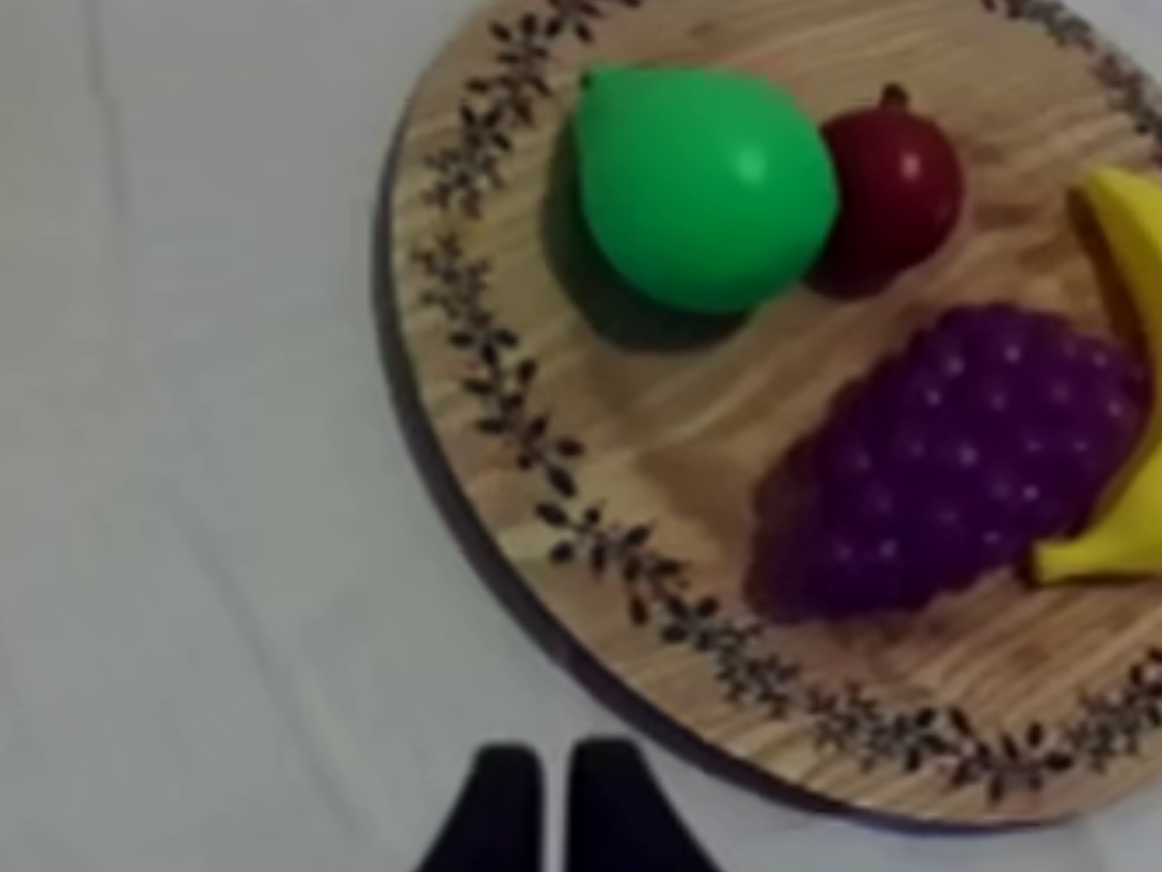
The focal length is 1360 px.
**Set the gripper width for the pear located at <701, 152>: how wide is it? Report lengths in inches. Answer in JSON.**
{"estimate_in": 2.8}

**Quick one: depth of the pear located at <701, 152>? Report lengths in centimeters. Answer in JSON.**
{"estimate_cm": 34.8}

